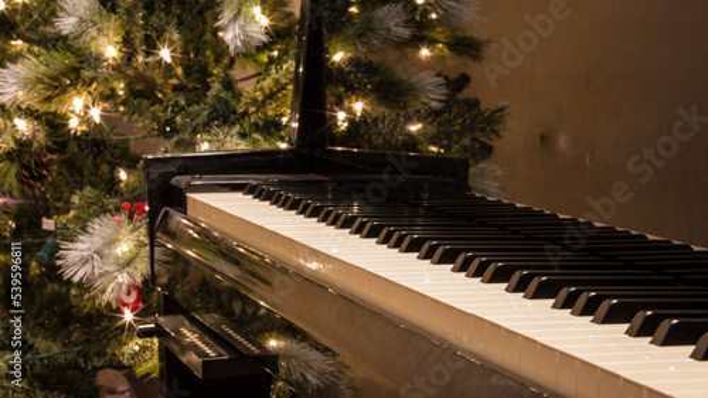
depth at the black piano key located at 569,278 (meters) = 0.637
